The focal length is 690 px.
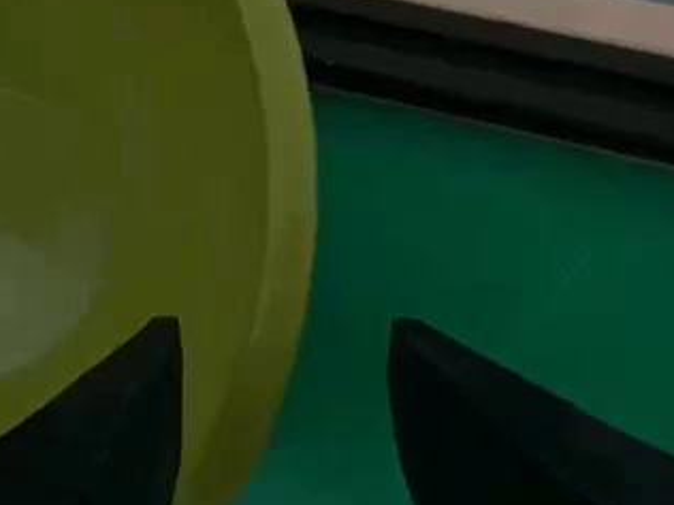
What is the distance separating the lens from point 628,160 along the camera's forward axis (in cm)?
18.9

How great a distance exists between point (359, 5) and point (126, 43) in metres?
0.060

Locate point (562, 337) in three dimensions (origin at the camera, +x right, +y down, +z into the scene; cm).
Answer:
(5.5, 2.1, 18.7)

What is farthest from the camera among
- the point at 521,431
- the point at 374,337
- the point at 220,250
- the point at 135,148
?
the point at 374,337

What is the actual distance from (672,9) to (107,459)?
175 mm

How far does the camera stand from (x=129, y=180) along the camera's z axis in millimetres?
160

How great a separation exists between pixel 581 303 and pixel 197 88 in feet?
0.369

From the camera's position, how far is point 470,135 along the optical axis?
0.188m

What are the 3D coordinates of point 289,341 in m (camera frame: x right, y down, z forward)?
(-0.008, 0.013, 0.106)

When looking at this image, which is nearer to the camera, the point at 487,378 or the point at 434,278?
the point at 487,378

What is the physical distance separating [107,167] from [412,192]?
79mm

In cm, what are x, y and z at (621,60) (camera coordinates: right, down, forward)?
(6.6, -4.5, 17.4)

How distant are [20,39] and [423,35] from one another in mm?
99

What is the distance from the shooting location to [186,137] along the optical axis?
0.142 meters

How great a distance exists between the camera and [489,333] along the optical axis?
187 millimetres

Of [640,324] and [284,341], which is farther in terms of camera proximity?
[640,324]

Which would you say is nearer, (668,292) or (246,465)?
(246,465)

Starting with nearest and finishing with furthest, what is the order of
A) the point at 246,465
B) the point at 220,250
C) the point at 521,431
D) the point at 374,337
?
the point at 521,431
the point at 246,465
the point at 220,250
the point at 374,337

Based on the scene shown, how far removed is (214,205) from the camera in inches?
5.36

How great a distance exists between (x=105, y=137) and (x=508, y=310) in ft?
0.362

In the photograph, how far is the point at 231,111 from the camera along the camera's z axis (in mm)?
124

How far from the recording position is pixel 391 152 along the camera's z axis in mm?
187

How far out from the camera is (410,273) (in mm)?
186
